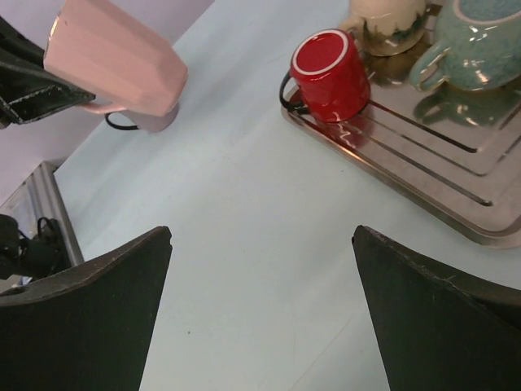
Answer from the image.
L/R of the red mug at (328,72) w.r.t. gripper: right
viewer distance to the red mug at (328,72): 370 mm
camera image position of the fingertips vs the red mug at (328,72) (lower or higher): lower
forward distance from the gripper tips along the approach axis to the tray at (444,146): 193 mm
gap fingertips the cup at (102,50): 235 mm
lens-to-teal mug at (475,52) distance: 319 mm
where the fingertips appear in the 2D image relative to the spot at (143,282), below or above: above
